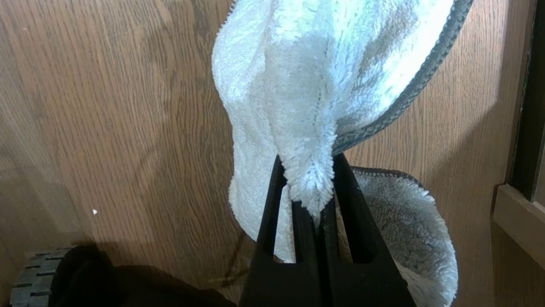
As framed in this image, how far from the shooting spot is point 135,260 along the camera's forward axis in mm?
540

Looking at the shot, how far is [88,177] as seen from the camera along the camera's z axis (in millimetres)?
488

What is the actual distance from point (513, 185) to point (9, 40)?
26.65 inches

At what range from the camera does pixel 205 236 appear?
20.60 inches

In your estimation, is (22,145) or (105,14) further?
(22,145)

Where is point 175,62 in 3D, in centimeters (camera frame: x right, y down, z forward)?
(-11.9, -11.1, 43.1)

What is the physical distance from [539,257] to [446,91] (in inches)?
9.23

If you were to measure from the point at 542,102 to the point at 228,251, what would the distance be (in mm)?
459

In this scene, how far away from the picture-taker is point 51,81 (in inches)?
17.31

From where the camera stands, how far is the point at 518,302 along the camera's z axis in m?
0.57

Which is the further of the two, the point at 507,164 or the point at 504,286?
the point at 504,286

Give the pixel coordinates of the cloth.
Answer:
[334, 50]

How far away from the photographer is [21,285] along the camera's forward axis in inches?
16.60

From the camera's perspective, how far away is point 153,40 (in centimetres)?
42.1

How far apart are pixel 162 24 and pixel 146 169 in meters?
0.19

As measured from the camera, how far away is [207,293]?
0.56 metres

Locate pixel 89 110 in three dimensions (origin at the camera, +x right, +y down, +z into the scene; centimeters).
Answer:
(-23.6, -5.6, 45.3)

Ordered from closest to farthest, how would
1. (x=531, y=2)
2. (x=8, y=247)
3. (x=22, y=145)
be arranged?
1. (x=531, y=2)
2. (x=22, y=145)
3. (x=8, y=247)
